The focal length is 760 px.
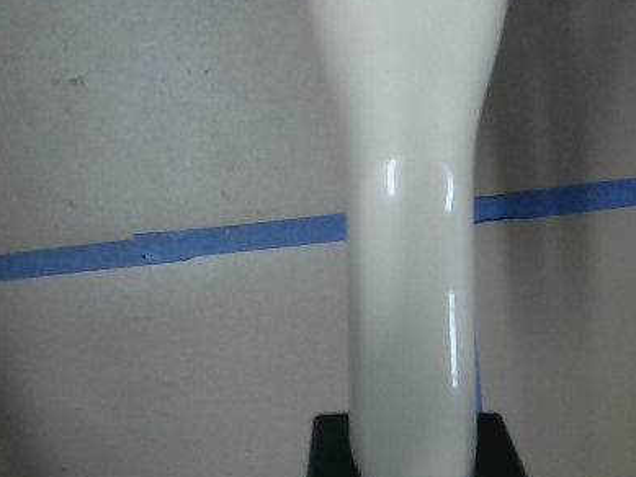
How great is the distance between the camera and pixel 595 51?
215 mm

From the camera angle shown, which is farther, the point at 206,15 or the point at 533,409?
the point at 533,409

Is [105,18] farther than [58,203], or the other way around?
[58,203]

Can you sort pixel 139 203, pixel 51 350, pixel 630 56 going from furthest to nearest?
pixel 51 350 → pixel 139 203 → pixel 630 56

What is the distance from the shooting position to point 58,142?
236 millimetres

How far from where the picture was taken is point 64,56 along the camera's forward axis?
0.734 ft

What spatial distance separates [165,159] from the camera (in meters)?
0.24

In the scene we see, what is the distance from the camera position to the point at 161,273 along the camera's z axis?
10.06 inches

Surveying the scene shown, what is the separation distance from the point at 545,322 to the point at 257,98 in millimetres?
123

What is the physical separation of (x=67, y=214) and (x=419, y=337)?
0.489ft

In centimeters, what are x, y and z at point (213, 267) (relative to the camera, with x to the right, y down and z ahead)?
(-3.4, 0.9, 25.3)

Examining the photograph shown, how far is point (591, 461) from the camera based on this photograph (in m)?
0.28

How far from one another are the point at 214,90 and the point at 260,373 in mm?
103

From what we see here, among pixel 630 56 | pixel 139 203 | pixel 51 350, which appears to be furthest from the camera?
pixel 51 350

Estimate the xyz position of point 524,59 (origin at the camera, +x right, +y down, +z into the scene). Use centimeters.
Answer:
(6.0, -5.2, 21.7)

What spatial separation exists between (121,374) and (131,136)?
9.0 cm

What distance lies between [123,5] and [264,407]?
5.76 inches

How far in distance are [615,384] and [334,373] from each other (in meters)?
0.10

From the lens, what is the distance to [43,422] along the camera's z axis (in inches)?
11.26

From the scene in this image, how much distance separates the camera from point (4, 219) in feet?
0.82

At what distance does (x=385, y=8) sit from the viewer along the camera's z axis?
13.1 centimetres

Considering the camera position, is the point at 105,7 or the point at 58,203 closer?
the point at 105,7

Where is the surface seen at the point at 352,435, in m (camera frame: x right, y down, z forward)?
(0.007, 0.037, 0.145)
